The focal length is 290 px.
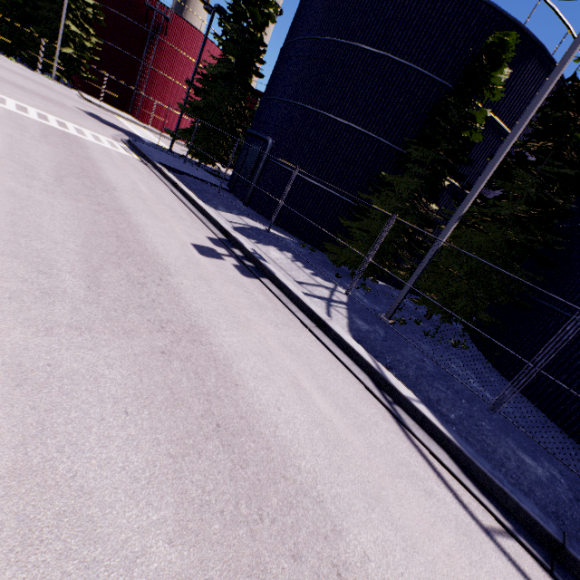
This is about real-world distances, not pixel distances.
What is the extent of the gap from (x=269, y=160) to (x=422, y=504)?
1661 centimetres

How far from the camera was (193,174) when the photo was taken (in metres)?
17.5

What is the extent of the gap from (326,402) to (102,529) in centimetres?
321

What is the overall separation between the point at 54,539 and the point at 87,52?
4492 centimetres

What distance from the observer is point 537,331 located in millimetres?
10375

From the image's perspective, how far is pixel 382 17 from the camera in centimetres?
1295

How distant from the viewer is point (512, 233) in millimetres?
10609

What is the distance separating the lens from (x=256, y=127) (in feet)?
59.9

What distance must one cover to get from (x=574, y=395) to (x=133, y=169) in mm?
17710

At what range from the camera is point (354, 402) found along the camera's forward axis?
504 centimetres

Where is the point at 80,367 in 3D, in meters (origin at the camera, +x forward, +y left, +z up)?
(3.17, 2.30, -0.85)

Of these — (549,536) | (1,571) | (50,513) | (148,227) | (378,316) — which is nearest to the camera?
(1,571)

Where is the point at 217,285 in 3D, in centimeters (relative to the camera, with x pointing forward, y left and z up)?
(655, 163, 11)

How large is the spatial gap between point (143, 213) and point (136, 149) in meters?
11.4

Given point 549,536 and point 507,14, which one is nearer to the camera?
point 549,536

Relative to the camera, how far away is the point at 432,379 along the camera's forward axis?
746 centimetres

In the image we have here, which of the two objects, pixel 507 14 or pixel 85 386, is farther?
pixel 507 14

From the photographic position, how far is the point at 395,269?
13.2 m

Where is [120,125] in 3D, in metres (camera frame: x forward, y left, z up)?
(23.98, 14.05, 13.60)

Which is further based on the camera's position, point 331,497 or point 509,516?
point 509,516

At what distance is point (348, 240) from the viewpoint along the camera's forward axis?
14.3 m

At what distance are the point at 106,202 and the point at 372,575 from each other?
9084mm

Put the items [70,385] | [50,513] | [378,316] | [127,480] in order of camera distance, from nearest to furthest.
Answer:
[50,513] < [127,480] < [70,385] < [378,316]
